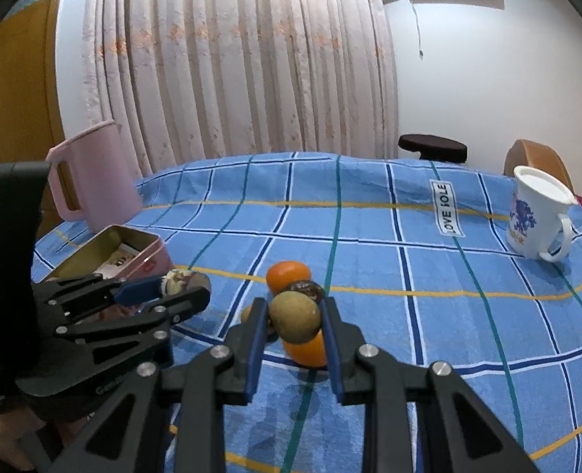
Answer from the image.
- how far away is the surface at <317, 260> from the surface at <435, 305>
- approximately 5.0 in
- Is the surface at <317, 260> at less than 20 in from the camera? (Y/N)
- Y
- Distance from the surface at <256, 254> to the surface at <377, 366>?
- approximately 8.6 in
